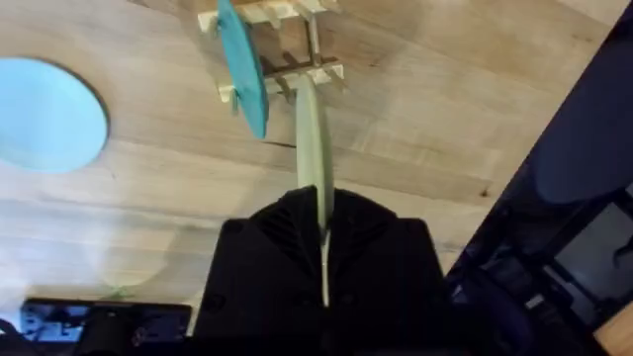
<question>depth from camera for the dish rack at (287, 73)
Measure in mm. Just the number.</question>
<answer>359</answer>
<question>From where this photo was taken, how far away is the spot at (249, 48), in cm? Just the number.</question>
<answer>25.3</answer>
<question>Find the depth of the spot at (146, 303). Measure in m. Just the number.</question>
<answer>0.495</answer>
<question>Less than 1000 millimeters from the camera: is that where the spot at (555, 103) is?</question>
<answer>yes</answer>
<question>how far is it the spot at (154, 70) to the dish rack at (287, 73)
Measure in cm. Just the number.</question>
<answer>12.5</answer>
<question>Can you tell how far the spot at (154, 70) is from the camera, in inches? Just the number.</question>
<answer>13.5</answer>
